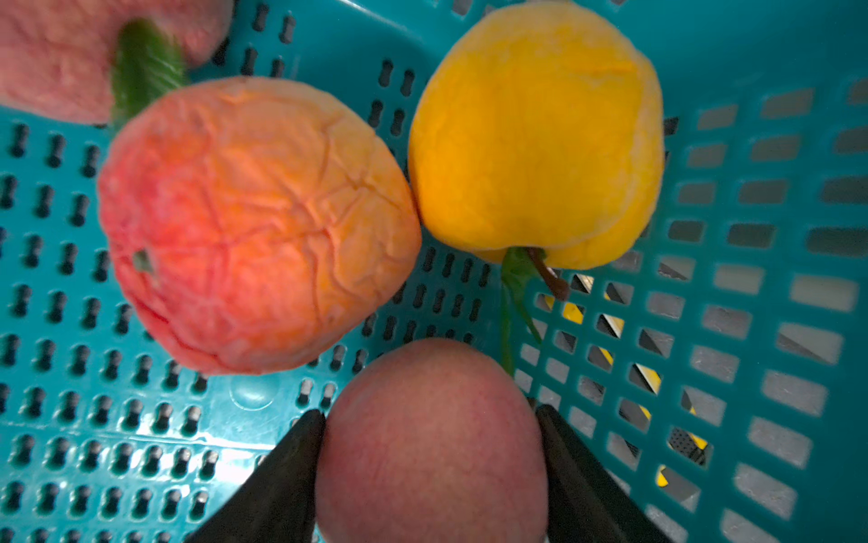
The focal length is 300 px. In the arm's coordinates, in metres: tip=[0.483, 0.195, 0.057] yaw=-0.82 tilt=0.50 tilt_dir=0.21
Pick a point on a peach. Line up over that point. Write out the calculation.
Peach: pixel (431, 441)
Going straight down, the gripper lands at: (429, 436)
Error right in the picture ≈ -0.006 m
Error up in the picture ≈ 0.013 m
Picture right, in the arm's axes = (cos(yaw), sin(yaw)) = (cos(-0.82), sin(-0.82)) = (0.682, -0.731)
Picture up, in the arm's axes = (-sin(yaw), cos(yaw)) = (0.731, 0.682)
Move = error right × picture right + error up × picture up = -0.006 × (0.682, -0.731) + 0.013 × (0.731, 0.682) = (0.005, 0.013) m
New position = tip + move = (0.483, 0.195) + (0.005, 0.013) = (0.488, 0.208) m
Distance to move = √(0.005² + 0.013²) = 0.014 m
Lined up before the move (within 0.02 m)? 0.014 < 0.02, so yes
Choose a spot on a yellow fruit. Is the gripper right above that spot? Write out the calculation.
Yellow fruit: pixel (536, 137)
Going straight down, the gripper lands at: (429, 436)
Error right in the picture ≈ 0.015 m
Error up in the picture ≈ 0.078 m
Picture right, in the arm's axes = (cos(yaw), sin(yaw)) = (cos(-0.82), sin(-0.82)) = (0.682, -0.731)
Picture up, in the arm's axes = (-sin(yaw), cos(yaw)) = (0.731, 0.682)
Move = error right × picture right + error up × picture up = 0.015 × (0.682, -0.731) + 0.078 × (0.731, 0.682) = (0.067, 0.042) m
New position = tip + move = (0.483, 0.195) + (0.067, 0.042) = (0.550, 0.237) m
Distance to move = √(0.067² + 0.042²) = 0.079 m
Lined up (within 0.02 m)? 0.079 ≥ 0.02, so no
